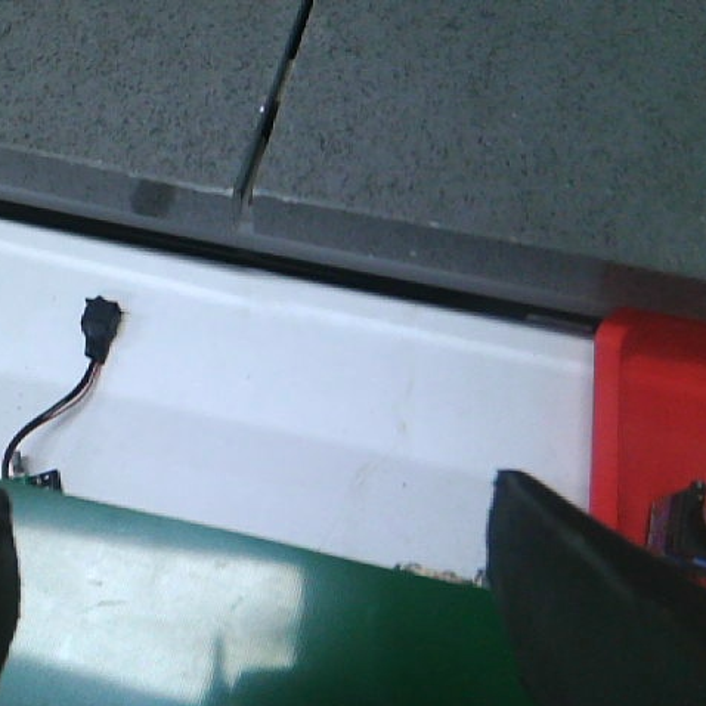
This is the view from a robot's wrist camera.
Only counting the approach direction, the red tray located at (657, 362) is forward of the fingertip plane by 29 centimetres.
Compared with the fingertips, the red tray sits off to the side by 24 centimetres right.
